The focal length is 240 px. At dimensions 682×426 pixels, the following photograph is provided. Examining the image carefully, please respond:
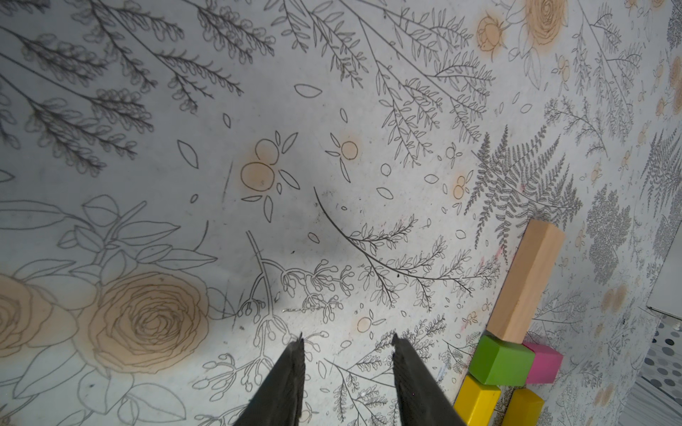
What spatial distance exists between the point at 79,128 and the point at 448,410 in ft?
0.420

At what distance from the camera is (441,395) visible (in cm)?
6.6

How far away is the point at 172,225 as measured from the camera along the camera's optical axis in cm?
8.6

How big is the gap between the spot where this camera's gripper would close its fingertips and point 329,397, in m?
0.058

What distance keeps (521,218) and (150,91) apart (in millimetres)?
225

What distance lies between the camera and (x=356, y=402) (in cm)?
14.2

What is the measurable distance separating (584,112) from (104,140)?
11.66 inches

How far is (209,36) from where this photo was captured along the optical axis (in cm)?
8.1

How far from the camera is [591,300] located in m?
0.271

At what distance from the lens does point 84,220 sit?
0.250ft

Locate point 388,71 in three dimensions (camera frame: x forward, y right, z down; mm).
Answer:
(112, 21, -62)

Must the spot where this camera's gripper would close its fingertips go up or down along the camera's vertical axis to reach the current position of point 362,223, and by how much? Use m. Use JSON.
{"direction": "up", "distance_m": 0.046}

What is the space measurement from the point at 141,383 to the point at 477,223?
0.614 ft

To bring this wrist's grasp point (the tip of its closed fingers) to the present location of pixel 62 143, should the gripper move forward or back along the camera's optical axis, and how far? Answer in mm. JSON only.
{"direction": "back", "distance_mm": 24}

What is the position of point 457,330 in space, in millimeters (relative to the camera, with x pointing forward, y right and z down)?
(172, 81, 78)

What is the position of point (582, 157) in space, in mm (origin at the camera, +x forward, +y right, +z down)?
(203, 202, -45)

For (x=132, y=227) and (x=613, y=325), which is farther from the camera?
(x=613, y=325)

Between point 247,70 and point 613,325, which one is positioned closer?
point 247,70

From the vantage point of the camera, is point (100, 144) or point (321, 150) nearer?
point (100, 144)

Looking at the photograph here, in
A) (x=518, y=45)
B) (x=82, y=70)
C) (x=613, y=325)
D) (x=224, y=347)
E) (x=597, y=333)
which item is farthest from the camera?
(x=613, y=325)

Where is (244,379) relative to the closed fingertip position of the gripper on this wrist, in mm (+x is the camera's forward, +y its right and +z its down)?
(14, -46, 20)

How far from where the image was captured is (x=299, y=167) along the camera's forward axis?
0.102 metres

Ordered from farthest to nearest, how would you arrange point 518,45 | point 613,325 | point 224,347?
point 613,325 > point 518,45 > point 224,347

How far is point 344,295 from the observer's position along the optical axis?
0.408ft

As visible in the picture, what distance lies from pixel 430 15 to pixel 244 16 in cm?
8.6

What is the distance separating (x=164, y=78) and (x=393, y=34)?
0.308 ft

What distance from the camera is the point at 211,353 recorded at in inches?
3.96
